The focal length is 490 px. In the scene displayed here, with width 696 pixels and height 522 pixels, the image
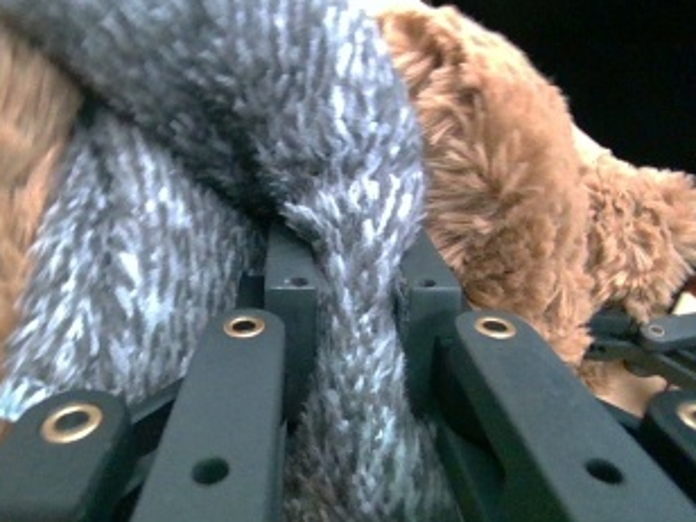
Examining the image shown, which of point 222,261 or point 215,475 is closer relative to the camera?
point 215,475

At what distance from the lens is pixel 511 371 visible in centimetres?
6.9

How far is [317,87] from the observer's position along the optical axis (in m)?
0.089

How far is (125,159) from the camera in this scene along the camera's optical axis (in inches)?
3.50

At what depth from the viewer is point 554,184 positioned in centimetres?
11.3

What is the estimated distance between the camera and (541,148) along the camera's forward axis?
10.9 centimetres

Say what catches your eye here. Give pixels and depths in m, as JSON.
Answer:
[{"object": "grey knitted scarf", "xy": [340, 218], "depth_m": 0.090}]

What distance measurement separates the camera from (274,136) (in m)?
0.090

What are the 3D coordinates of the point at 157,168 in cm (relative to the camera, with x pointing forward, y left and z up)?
(9.1, 3.6, 1.8)

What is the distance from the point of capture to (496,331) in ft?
0.263

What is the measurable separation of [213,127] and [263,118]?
1.0cm

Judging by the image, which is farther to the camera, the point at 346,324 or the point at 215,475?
the point at 346,324

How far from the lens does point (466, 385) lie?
7.3 cm

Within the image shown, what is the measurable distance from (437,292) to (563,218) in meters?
0.052

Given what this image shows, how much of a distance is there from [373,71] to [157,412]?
0.069m

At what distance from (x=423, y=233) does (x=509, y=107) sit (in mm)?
33

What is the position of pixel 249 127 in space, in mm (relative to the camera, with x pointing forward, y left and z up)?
(90, 18, 25)
